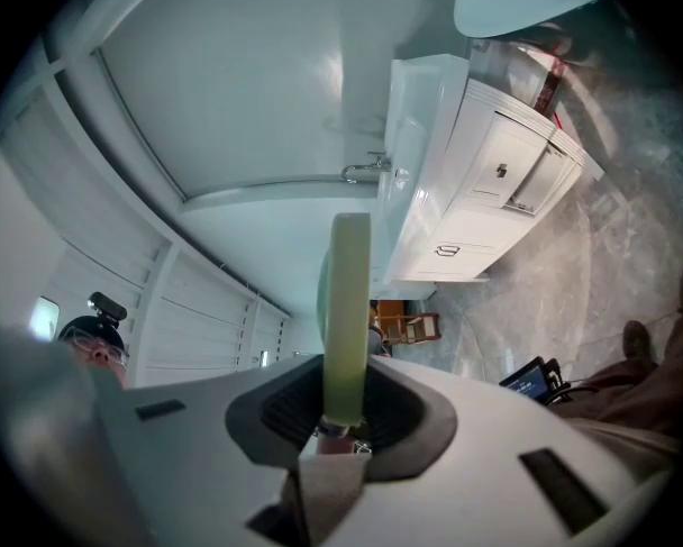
estimated 3D distance, the spot at pixel (301,217) to the soap dish at (345,312)	1.3 m
estimated 3D distance, the spot at pixel (300,284) to the spot at pixel (343,395)	2.6 m
estimated 3D distance, the spot at pixel (263,302) to the spot at pixel (256,245)	1.9 m
estimated 3D distance, the spot at pixel (309,190) to the spot at pixel (428,316)	1.7 m
the spot at pixel (300,284) range from camera	2.6 m
nearer the camera, the spot at pixel (301,217) or the soap dish at (345,312)	the soap dish at (345,312)
